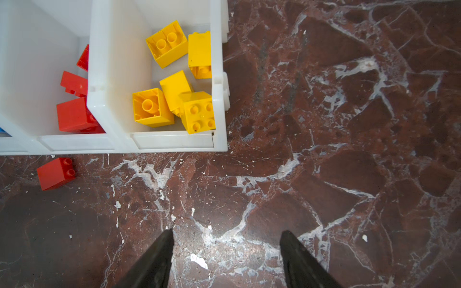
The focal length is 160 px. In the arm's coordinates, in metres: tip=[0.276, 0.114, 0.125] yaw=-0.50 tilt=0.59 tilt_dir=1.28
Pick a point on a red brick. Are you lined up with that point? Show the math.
Red brick: at (55, 173)
Where the gripper would land: (235, 195)
Offset right in the image ~ -0.248 m
Offset up in the image ~ 0.026 m
Image right, in the arm's axes = (cos(yaw), sin(yaw)) = (cos(-0.50), sin(-0.50)) = (0.878, -0.479)
Image up, in the arm's axes = (-sin(yaw), cos(yaw)) = (0.479, 0.878)
Move = offset right * image right + offset up * image up = -0.248 * (0.878, -0.479) + 0.026 * (0.479, 0.878) = (-0.205, 0.142) m
New position = tip + move = (0.276, 0.114) + (-0.205, 0.142) = (0.071, 0.256) m
Length of the move = sqrt((-0.205)**2 + 0.142**2) = 0.249 m
Lined up (within 0.02 m)? 0.249 >= 0.02, so no
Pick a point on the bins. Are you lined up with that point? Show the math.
Bins: at (172, 142)
Where the gripper would land: (235, 195)
Offset right in the image ~ -0.068 m
Offset up in the image ~ 0.062 m
Image right, in the arm's axes = (cos(yaw), sin(yaw)) = (cos(-0.50), sin(-0.50)) = (0.878, -0.479)
Image up, in the arm's axes = (-sin(yaw), cos(yaw)) = (0.479, 0.878)
Move = offset right * image right + offset up * image up = -0.068 * (0.878, -0.479) + 0.062 * (0.479, 0.878) = (-0.030, 0.087) m
New position = tip + move = (0.276, 0.114) + (-0.030, 0.087) = (0.246, 0.201) m
Length of the move = sqrt((-0.030)**2 + 0.087**2) = 0.092 m
Lined up (within 0.02 m)? 0.092 >= 0.02, so no
